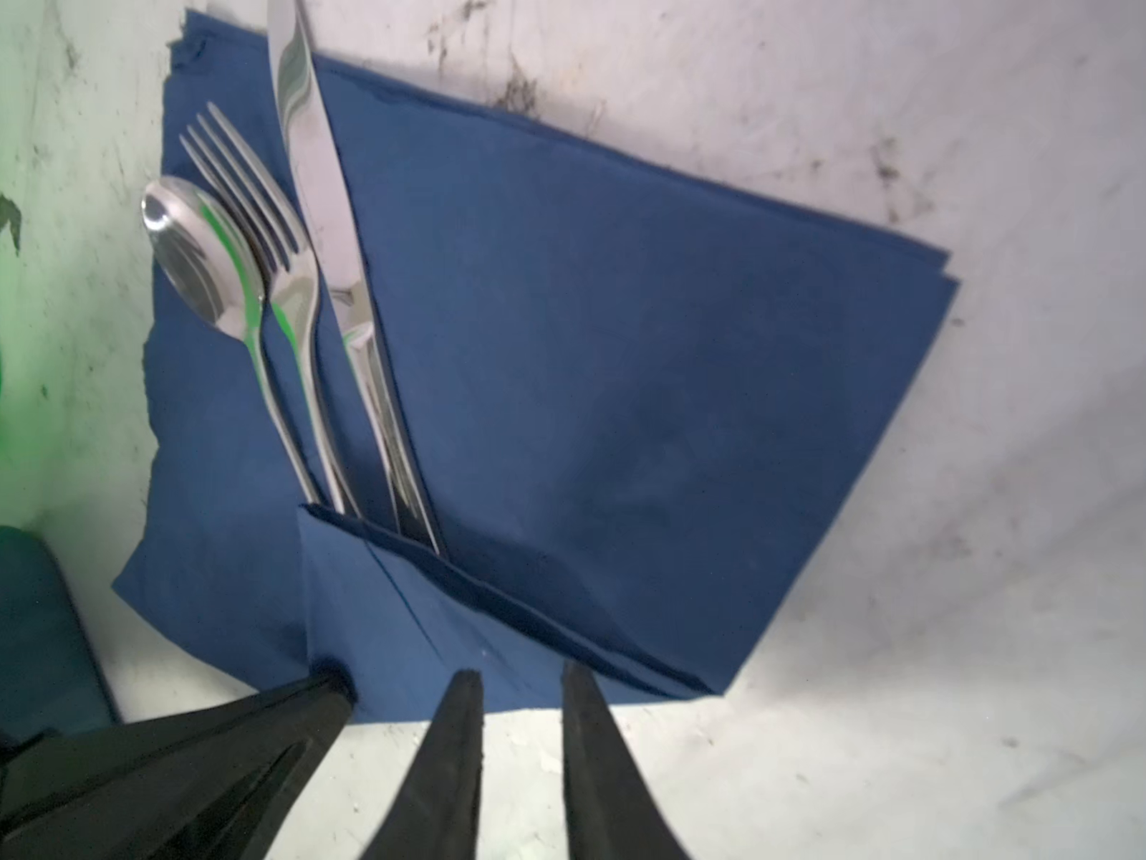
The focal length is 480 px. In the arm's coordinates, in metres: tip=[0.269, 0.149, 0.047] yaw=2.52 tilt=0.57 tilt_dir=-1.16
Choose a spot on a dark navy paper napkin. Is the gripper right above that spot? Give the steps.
Dark navy paper napkin: at (660, 342)
Where the gripper would land: (560, 624)
Gap right in the image: about 0.020 m
Gap up in the image: about 0.063 m
Image right, in the arm's axes = (cos(yaw), sin(yaw)) = (cos(2.52), sin(2.52)) = (-0.813, 0.582)
Image up, in the arm's axes = (-sin(yaw), cos(yaw)) = (-0.582, -0.813)
Move = gap right * image right + gap up * image up = 0.020 * (-0.813, 0.582) + 0.063 * (-0.582, -0.813) = (-0.053, -0.040) m
Target = tip + move = (0.269, 0.149) + (-0.053, -0.040) = (0.216, 0.109) m
Length of the move = sqrt((-0.053)^2 + (-0.040)^2) = 0.066 m
Lined up (within 0.02 m)? 0.066 >= 0.02, so no
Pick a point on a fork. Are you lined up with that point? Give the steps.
Fork: at (240, 177)
Where the gripper would land: (560, 624)
Gap right in the image: about -0.098 m
Gap up in the image: about 0.104 m
Image right, in the arm's axes = (cos(yaw), sin(yaw)) = (cos(2.52), sin(2.52)) = (-0.813, 0.582)
Image up, in the arm's axes = (-sin(yaw), cos(yaw)) = (-0.582, -0.813)
Move = gap right * image right + gap up * image up = -0.098 * (-0.813, 0.582) + 0.104 * (-0.582, -0.813) = (0.019, -0.142) m
Target = tip + move = (0.269, 0.149) + (0.019, -0.142) = (0.288, 0.007) m
Length of the move = sqrt(0.019^2 + (-0.142)^2) = 0.143 m
Lined up (within 0.02 m)? 0.143 >= 0.02, so no
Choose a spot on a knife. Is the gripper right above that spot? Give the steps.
Knife: at (321, 189)
Where the gripper would land: (560, 624)
Gap right in the image: about -0.071 m
Gap up in the image: about 0.099 m
Image right, in the arm's axes = (cos(yaw), sin(yaw)) = (cos(2.52), sin(2.52)) = (-0.813, 0.582)
Image up, in the arm's axes = (-sin(yaw), cos(yaw)) = (-0.582, -0.813)
Move = gap right * image right + gap up * image up = -0.071 * (-0.813, 0.582) + 0.099 * (-0.582, -0.813) = (0.000, -0.122) m
Target = tip + move = (0.269, 0.149) + (0.000, -0.122) = (0.269, 0.027) m
Length of the move = sqrt(0.000^2 + (-0.122)^2) = 0.122 m
Lined up (within 0.02 m)? 0.122 >= 0.02, so no
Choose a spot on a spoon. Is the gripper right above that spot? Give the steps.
Spoon: at (202, 249)
Where the gripper would land: (560, 624)
Gap right in the image: about -0.107 m
Gap up in the image: about 0.086 m
Image right, in the arm's axes = (cos(yaw), sin(yaw)) = (cos(2.52), sin(2.52)) = (-0.813, 0.582)
Image up, in the arm's axes = (-sin(yaw), cos(yaw)) = (-0.582, -0.813)
Move = gap right * image right + gap up * image up = -0.107 * (-0.813, 0.582) + 0.086 * (-0.582, -0.813) = (0.037, -0.132) m
Target = tip + move = (0.269, 0.149) + (0.037, -0.132) = (0.306, 0.017) m
Length of the move = sqrt(0.037^2 + (-0.132)^2) = 0.137 m
Lined up (within 0.02 m)? 0.137 >= 0.02, so no
